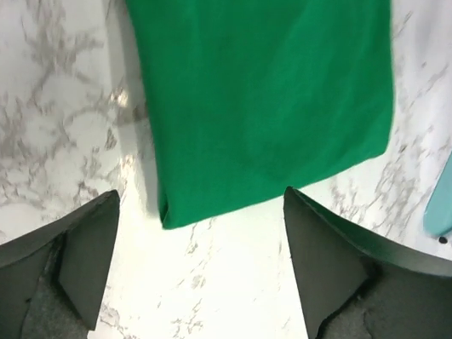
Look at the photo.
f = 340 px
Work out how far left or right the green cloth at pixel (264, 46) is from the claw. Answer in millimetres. right 38 millimetres
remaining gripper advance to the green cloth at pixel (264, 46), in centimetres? ~9.6 centimetres
